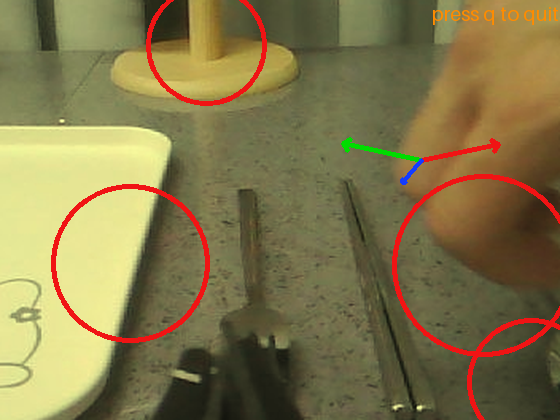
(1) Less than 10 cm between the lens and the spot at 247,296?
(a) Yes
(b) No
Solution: (b) No
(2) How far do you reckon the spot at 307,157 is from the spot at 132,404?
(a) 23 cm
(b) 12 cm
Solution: (a) 23 cm
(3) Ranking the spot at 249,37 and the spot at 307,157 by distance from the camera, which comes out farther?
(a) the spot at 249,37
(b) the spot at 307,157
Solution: (a) the spot at 249,37
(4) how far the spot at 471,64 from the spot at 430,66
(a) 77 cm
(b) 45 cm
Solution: (b) 45 cm
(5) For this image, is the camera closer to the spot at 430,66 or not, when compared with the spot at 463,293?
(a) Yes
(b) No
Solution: (b) No
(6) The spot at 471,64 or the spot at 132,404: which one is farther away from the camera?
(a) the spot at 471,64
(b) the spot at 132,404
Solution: (b) the spot at 132,404
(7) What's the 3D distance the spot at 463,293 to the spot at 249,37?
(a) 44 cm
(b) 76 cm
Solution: (a) 44 cm
